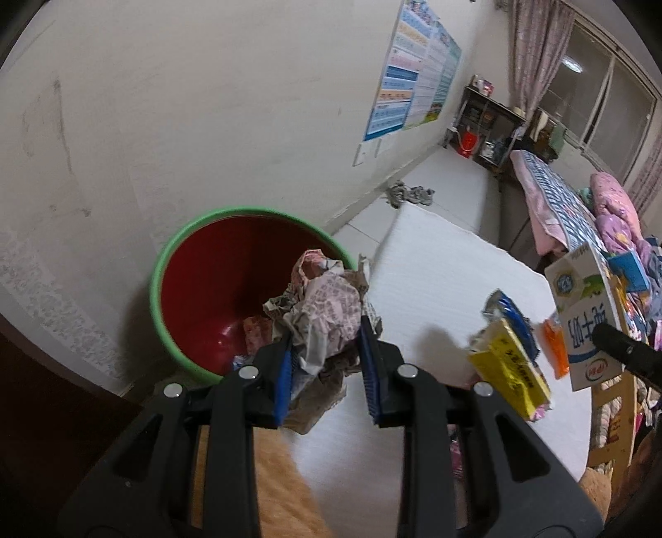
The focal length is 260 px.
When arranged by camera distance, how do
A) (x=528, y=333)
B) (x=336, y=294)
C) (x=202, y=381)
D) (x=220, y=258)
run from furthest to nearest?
(x=220, y=258) > (x=528, y=333) > (x=202, y=381) > (x=336, y=294)

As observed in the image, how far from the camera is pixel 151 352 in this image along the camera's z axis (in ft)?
1.521

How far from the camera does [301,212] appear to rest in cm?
74.6

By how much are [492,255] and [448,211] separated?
1.067 meters

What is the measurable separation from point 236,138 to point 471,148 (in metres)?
2.601

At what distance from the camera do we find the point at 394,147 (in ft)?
3.664

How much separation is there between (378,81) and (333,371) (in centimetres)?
80.6

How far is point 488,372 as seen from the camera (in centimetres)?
19.5

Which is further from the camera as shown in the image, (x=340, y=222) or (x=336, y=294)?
(x=340, y=222)

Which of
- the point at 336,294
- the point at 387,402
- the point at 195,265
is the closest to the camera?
the point at 387,402

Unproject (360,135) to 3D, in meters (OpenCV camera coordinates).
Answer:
(0.101, -0.408, 0.760)

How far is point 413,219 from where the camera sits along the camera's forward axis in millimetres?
439

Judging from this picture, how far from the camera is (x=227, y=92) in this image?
1.001 ft

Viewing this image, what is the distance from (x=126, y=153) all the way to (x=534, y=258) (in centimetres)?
107.7

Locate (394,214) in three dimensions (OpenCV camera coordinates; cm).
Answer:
(32.1, -22.6, 122.4)

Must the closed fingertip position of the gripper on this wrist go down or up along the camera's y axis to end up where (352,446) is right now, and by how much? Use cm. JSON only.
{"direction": "down", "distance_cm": 14.1}

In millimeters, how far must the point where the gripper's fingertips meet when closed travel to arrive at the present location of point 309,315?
35

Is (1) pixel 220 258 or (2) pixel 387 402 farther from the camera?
(1) pixel 220 258

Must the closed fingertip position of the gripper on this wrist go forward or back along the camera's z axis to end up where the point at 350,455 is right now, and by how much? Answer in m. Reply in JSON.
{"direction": "forward", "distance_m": 0.056}

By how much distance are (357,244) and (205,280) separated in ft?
2.459

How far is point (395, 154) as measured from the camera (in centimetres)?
117.7

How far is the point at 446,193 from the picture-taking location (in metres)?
1.529

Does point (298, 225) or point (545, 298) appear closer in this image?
point (298, 225)

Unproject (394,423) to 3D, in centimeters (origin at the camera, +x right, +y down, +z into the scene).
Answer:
(2.0, 5.1, 6.6)

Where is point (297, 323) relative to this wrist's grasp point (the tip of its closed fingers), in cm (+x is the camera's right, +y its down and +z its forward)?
(-1.3, -1.0, -3.2)

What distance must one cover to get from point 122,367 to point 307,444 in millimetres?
491

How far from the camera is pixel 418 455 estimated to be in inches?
1.75
